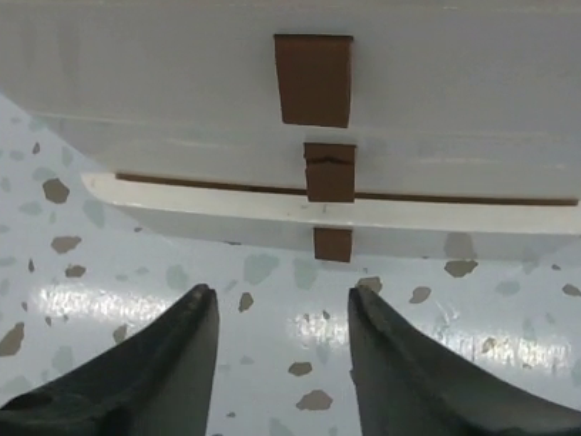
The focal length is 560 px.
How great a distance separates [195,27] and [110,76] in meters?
0.05

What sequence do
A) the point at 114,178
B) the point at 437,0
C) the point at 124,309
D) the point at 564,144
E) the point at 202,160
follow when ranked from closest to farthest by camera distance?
the point at 437,0 < the point at 564,144 < the point at 202,160 < the point at 114,178 < the point at 124,309

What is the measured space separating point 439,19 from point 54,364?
12.54 inches

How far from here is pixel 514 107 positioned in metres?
0.17

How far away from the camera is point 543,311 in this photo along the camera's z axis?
0.33 metres

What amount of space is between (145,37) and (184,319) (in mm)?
82

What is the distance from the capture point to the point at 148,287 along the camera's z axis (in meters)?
0.36

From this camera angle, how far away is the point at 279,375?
0.33 meters

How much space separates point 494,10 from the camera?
0.13 metres

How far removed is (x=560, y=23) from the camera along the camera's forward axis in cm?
12.8

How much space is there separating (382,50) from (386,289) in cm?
21.4

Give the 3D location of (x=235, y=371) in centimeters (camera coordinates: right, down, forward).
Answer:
(-3.3, 9.3, 33.7)

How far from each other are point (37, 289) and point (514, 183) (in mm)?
296

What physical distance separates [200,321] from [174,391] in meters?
0.03

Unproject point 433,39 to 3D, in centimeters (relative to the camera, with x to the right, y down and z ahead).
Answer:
(3.5, -4.4, 13.9)

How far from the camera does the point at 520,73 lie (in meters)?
0.15

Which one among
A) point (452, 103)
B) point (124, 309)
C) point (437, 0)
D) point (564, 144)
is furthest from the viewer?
point (124, 309)

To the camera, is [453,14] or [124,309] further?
[124,309]

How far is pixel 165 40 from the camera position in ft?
0.50

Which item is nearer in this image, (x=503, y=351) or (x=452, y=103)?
(x=452, y=103)

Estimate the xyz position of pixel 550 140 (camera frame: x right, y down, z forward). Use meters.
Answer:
(0.090, -0.027, 0.195)

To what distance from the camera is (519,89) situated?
0.16m

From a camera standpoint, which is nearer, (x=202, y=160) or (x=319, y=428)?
(x=202, y=160)
